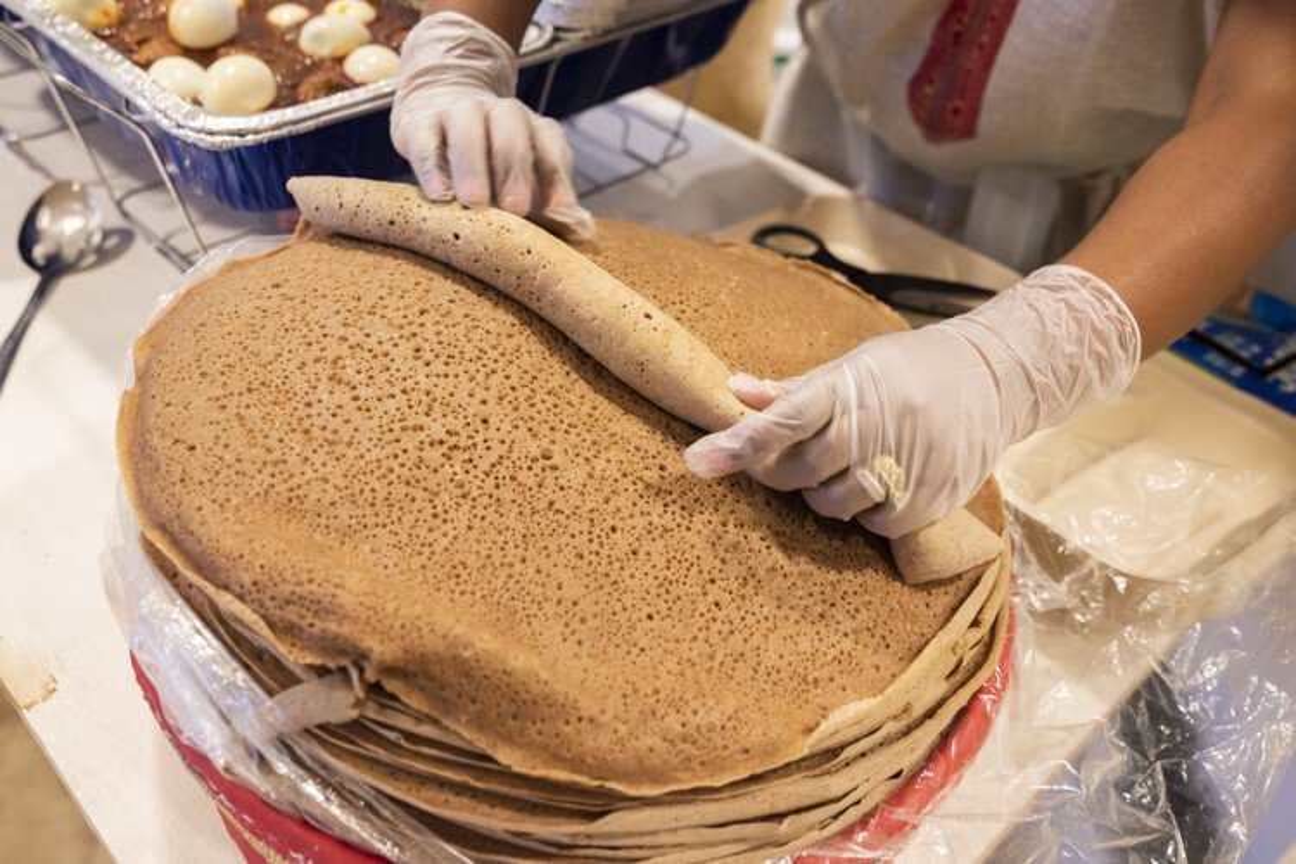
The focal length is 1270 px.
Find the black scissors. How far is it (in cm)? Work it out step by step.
Pixel: (875, 282)
Edge pixels: (754, 234), (970, 308)
Size in pixels = sqrt((970 - 754)^2 + (308 - 234)^2) = 228 px
Actual size: about 15.2 cm
Depth = focal length * actual size / size in pixels = 1270 * 15.2 / 228 = 84.7 cm
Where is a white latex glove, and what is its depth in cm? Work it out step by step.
Pixel: (930, 405)
Edge pixels: (698, 474), (1134, 322)
Size in pixels = sqrt((1134 - 698)^2 + (474 - 322)^2) = 462 px
Actual size: about 20.3 cm
Depth = focal length * actual size / size in pixels = 1270 * 20.3 / 462 = 55.8 cm
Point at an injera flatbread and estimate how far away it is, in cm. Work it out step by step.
Pixel: (514, 507)
Edge pixels: (140, 375), (914, 652)
Size in pixels = sqrt((914 - 140)^2 + (652 - 375)^2) = 822 px
Actual size: about 33.6 cm
Depth = focal length * actual size / size in pixels = 1270 * 33.6 / 822 = 51.9 cm
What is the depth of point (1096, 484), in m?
0.77
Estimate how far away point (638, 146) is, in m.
1.09
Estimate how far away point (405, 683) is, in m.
0.47
